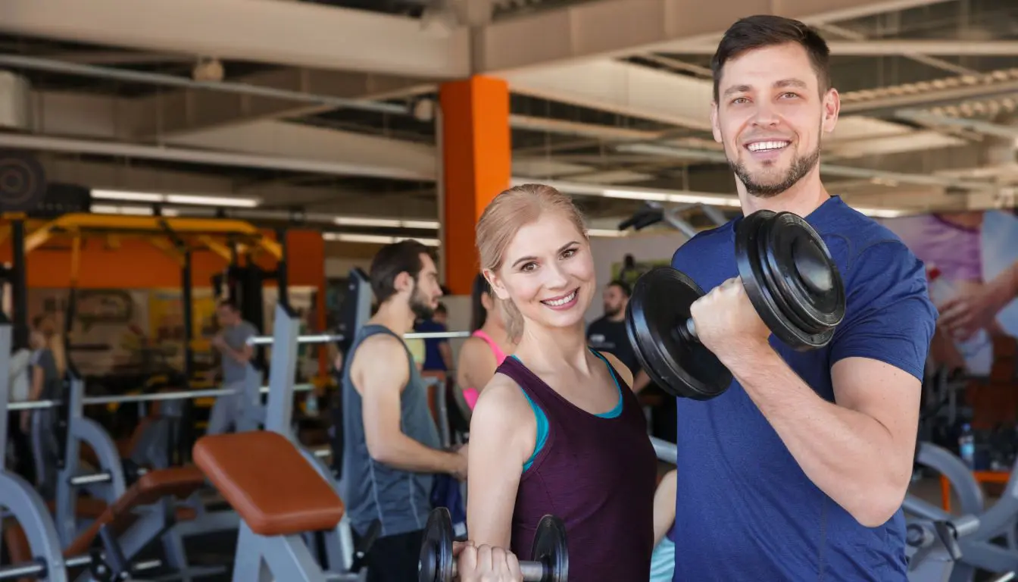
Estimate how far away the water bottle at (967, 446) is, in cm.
627.7
